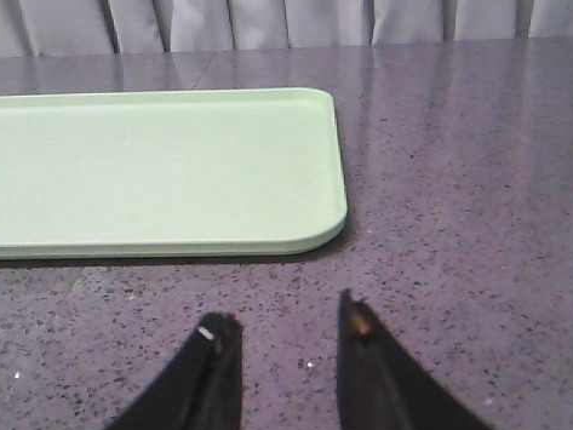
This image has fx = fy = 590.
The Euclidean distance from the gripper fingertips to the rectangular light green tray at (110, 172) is 31 centimeters.
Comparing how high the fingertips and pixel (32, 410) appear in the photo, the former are higher.
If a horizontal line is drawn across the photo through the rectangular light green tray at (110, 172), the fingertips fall below it.
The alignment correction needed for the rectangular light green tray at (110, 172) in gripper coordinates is 12 centimeters left and 6 centimeters down.
